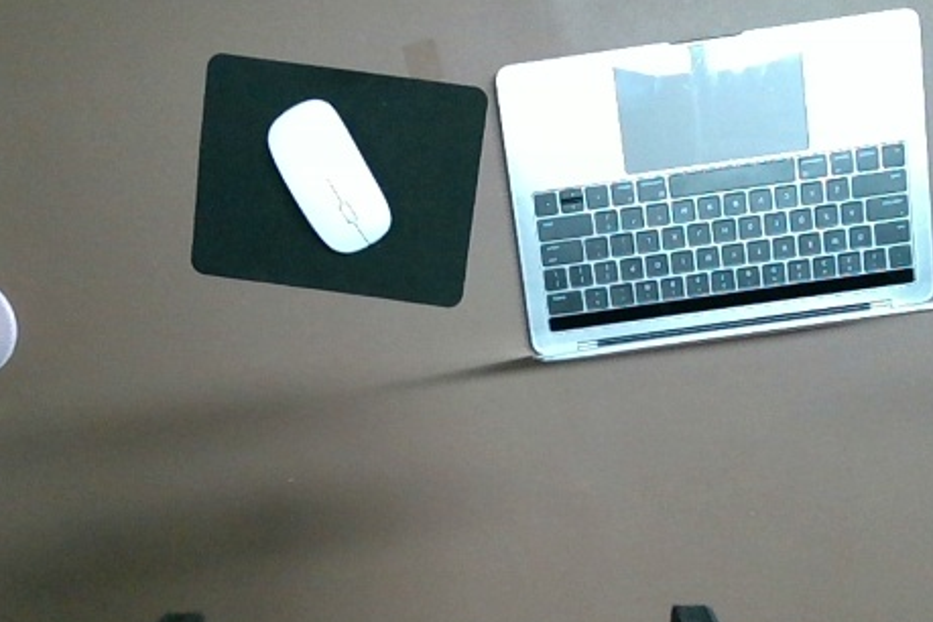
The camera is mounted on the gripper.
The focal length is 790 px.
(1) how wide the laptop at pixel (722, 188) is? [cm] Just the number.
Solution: 30.1
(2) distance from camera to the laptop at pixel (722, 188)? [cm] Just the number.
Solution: 57.1
